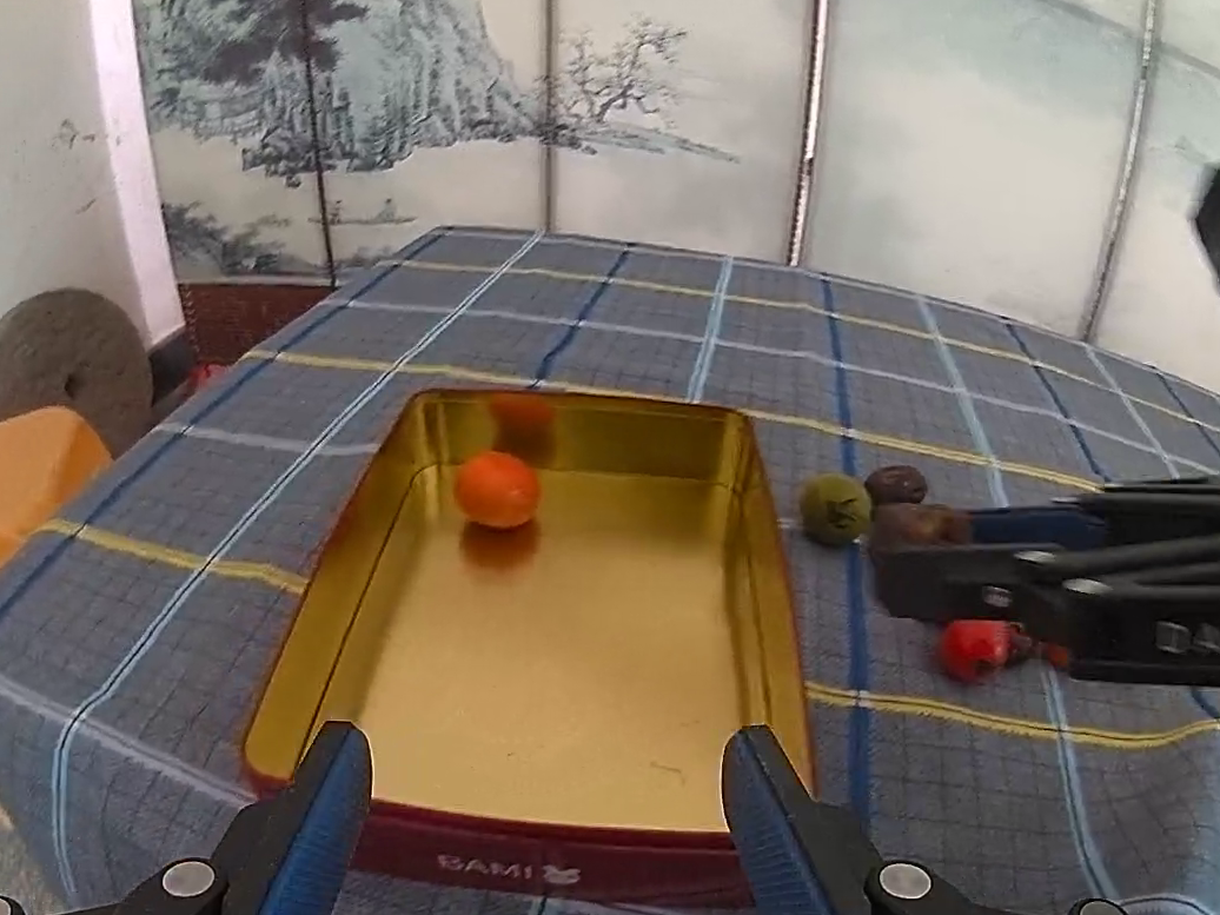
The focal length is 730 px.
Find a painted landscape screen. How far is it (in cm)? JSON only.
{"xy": [541, 8], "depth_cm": 100.0}
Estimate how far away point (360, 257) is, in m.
1.42
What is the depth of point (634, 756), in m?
0.26
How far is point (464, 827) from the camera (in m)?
0.19
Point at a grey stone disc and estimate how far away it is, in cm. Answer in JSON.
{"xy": [61, 360], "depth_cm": 130.2}
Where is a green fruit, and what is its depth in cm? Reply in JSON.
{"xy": [831, 508], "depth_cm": 33.7}
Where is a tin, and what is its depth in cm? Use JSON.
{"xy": [758, 561], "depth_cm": 30.6}
